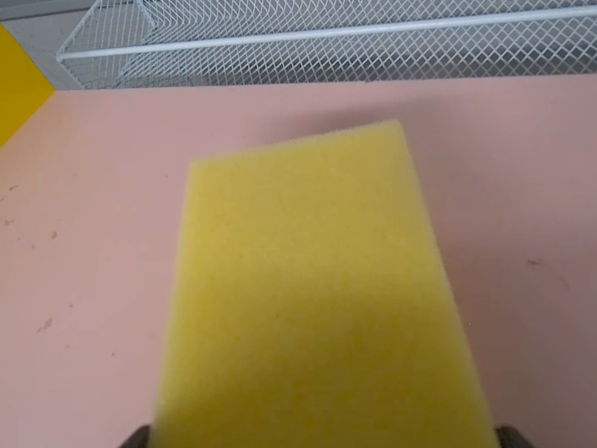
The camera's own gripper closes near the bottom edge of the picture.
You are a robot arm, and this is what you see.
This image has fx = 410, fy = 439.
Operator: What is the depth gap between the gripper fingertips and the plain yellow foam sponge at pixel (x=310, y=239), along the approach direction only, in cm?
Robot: 2.3
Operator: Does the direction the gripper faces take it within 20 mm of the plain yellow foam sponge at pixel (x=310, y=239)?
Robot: nope
